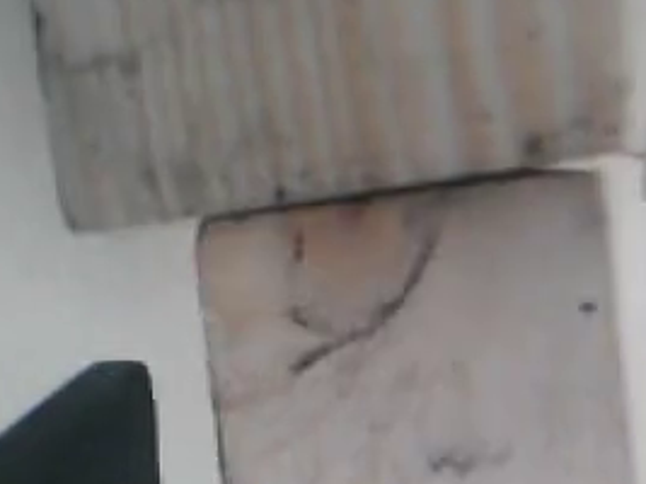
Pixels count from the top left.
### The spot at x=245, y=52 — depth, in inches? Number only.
4.0

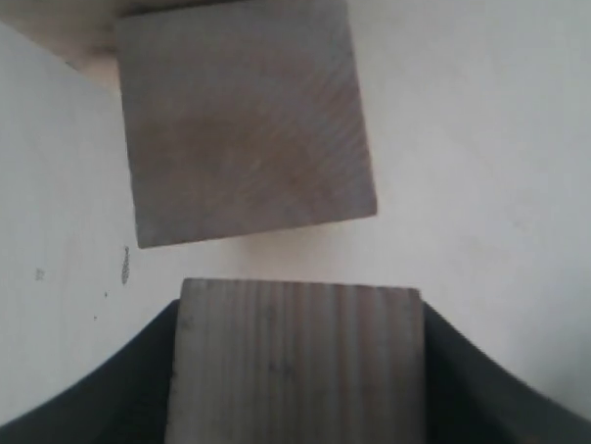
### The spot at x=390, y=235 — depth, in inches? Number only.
7.2

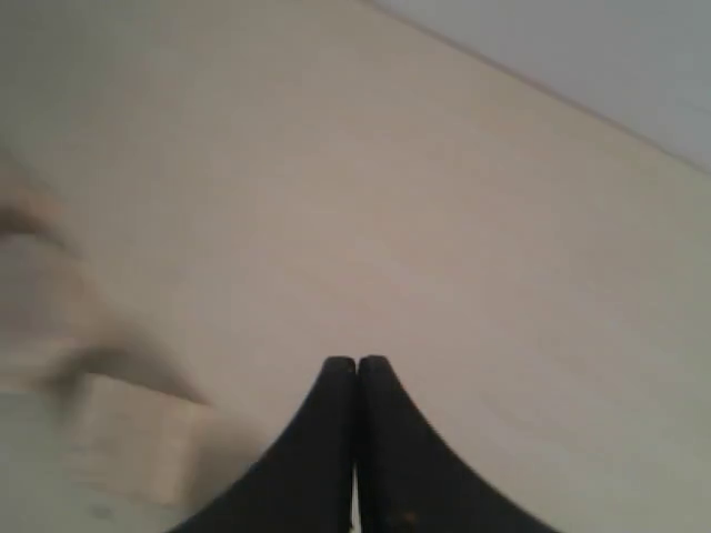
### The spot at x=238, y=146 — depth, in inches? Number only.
15.0

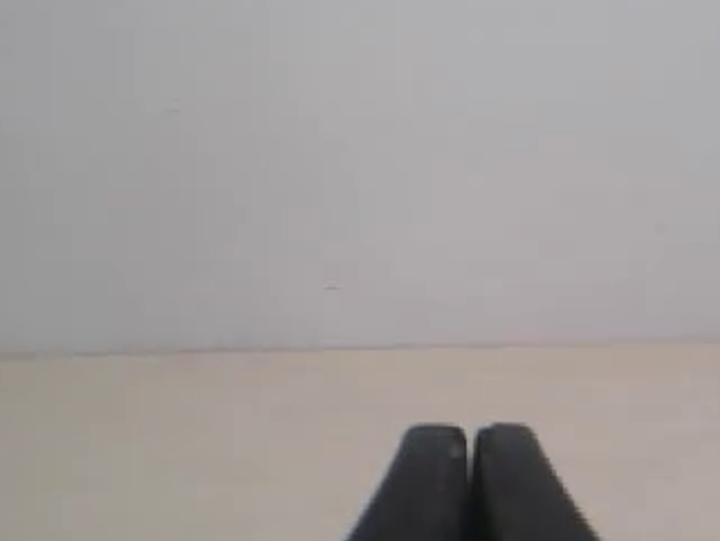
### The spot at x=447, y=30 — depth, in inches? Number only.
24.2

